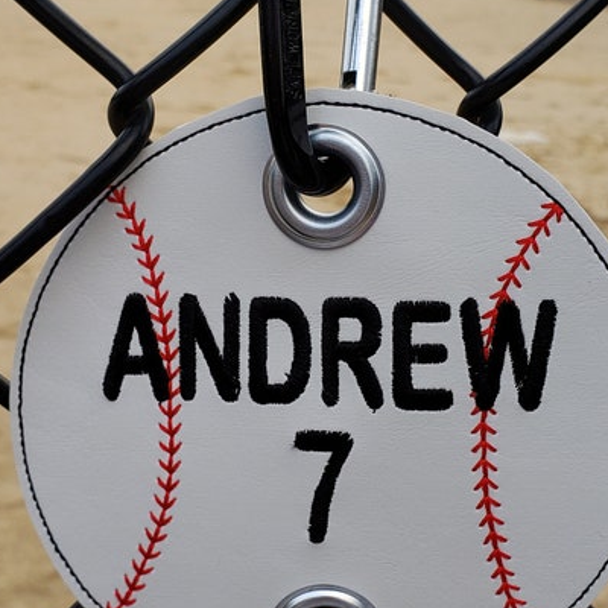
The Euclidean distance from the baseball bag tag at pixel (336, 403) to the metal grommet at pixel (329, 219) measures 35 mm.
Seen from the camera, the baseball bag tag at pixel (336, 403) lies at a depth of 343 mm.
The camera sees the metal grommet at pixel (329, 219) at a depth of 329 mm.
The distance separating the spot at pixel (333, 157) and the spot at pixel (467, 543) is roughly 78 mm.
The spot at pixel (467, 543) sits 354 mm from the camera.
